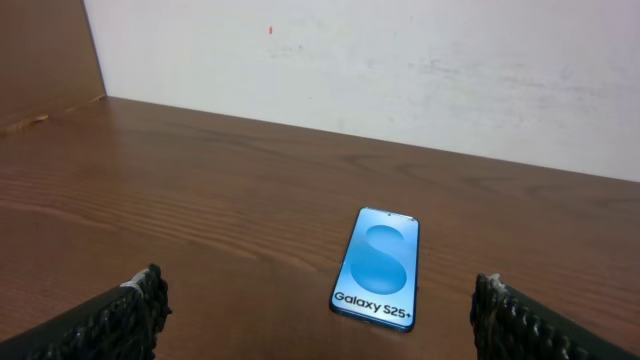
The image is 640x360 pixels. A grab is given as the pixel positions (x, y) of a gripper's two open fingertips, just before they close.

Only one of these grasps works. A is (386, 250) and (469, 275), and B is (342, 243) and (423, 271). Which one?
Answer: B

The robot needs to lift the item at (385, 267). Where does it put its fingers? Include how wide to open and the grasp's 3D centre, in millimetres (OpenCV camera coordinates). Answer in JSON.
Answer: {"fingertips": [[339, 248], [423, 271]], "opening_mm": 90, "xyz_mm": [61, 83, 342]}

